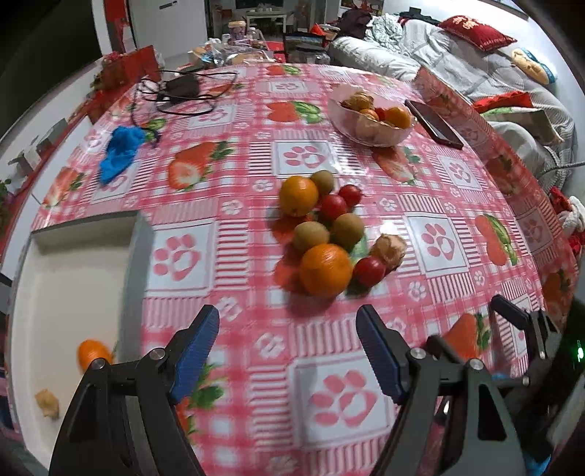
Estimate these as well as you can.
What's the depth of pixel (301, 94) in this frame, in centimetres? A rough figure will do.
About 34 cm

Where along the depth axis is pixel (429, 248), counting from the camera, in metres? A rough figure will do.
About 0.19 m

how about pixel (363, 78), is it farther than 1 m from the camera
Nope

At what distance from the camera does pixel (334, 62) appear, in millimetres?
About 1772 mm

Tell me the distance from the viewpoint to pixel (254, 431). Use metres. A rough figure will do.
About 0.12 m

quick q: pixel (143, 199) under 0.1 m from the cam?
Nope

